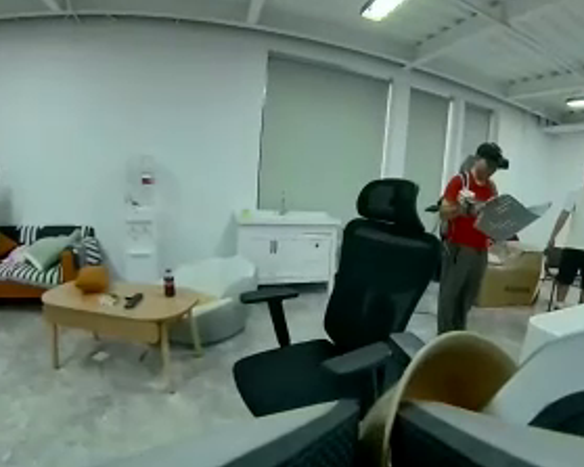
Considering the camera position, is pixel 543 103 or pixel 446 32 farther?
pixel 543 103

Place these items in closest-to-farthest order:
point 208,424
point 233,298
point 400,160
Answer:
point 208,424 < point 233,298 < point 400,160

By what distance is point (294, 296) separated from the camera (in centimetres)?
133.2

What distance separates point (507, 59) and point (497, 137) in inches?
52.90

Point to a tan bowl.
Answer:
[444,371]

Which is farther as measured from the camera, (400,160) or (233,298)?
(400,160)

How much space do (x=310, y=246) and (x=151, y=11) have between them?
2782 millimetres

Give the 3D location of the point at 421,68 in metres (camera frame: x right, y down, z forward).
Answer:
(1.509, -2.089, 3.438)

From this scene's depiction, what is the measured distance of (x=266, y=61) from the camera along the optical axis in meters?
3.246

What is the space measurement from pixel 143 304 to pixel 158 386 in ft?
1.539

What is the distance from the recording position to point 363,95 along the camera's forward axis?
3.601m

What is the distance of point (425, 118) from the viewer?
3831 mm

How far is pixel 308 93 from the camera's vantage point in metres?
3.438

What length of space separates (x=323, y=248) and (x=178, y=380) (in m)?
1.829

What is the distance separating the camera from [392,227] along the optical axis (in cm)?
120.7

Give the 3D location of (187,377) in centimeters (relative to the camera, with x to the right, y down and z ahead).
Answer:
(-64.6, 83.8, 180.5)

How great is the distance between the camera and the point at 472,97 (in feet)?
12.646

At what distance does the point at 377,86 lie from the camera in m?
3.628
